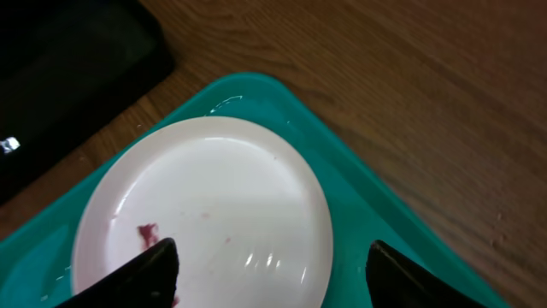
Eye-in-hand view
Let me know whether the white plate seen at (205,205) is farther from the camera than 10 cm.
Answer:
Yes.
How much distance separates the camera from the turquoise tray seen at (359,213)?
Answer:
Its depth is about 20.8 cm.
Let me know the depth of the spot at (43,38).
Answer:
Looks like 30.7 cm.
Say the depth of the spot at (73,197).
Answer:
The depth is 22.8 cm.
